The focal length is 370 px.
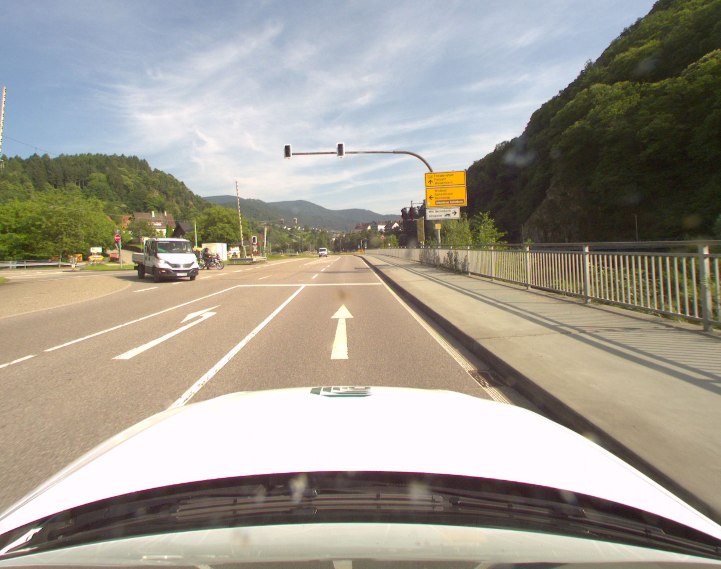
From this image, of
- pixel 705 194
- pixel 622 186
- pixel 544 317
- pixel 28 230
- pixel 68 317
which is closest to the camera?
pixel 544 317

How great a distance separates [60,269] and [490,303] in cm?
6499

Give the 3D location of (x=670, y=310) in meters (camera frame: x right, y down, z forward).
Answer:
(4.68, 0.36, 6.01)

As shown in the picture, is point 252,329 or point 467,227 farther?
point 467,227

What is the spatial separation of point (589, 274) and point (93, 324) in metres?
10.4

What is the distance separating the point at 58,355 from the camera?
215 inches

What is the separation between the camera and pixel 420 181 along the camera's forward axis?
20.2m

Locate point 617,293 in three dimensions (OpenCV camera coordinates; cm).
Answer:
(467, 13, 716)

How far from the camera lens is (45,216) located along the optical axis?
4966 centimetres

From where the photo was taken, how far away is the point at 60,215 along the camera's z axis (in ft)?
164

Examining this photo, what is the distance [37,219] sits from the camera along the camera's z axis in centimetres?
4938

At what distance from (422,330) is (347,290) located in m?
6.60

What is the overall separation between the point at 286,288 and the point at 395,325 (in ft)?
25.8

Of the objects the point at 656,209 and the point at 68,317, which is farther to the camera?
the point at 656,209

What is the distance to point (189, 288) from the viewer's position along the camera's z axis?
15.0 metres

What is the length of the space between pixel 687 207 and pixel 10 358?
91.5m

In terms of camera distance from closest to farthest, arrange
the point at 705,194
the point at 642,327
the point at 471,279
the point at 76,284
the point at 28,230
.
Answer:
the point at 642,327
the point at 471,279
the point at 76,284
the point at 28,230
the point at 705,194

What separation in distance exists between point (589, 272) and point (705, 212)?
7860 cm

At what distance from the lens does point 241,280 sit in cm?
1802

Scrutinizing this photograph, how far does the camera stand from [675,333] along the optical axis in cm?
535

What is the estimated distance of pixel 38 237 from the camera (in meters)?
50.9

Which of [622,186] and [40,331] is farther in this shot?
[622,186]

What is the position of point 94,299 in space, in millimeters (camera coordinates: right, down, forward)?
(-8858, 484, 11830)
